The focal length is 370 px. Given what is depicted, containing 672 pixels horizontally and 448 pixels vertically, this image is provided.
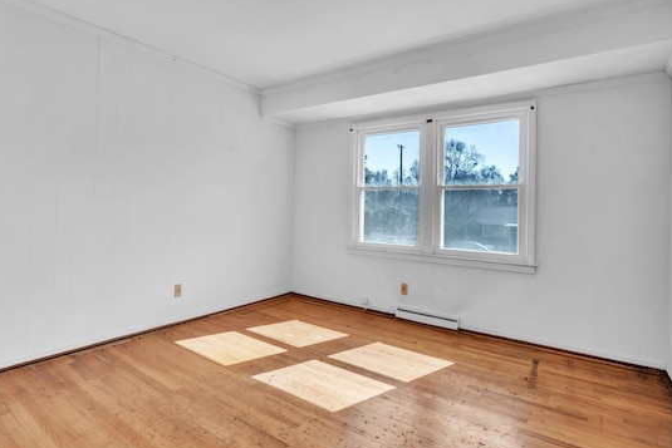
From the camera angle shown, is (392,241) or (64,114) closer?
(64,114)

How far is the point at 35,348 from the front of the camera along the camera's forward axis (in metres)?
2.61

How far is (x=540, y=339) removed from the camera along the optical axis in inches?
132

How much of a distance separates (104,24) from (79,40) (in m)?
0.23

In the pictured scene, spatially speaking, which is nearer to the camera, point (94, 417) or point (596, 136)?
point (94, 417)

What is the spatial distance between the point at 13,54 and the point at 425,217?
3.69 m

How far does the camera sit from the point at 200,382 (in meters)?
2.45

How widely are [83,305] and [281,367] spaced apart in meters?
1.67

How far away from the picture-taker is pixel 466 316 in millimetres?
3733

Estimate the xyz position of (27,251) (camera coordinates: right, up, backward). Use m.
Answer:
(-2.19, -0.20, -2.54)

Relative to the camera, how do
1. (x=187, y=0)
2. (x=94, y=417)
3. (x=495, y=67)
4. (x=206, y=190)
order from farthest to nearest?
(x=206, y=190), (x=495, y=67), (x=187, y=0), (x=94, y=417)

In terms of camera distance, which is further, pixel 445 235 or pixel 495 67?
pixel 445 235

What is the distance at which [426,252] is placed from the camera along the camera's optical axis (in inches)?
157

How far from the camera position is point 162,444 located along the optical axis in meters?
1.78

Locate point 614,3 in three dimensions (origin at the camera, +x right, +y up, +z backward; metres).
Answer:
(1.80, 1.43, -2.51)

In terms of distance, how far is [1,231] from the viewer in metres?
2.42

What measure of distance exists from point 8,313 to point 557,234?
4271mm

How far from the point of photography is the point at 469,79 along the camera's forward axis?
10.2 ft

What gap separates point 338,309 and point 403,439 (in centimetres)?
246

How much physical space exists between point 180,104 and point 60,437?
2817mm

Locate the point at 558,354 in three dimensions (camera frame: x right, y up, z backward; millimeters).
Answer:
(1820, -1073, -3184)

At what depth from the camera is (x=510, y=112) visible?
3.56 m

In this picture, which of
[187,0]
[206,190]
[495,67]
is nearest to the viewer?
[187,0]
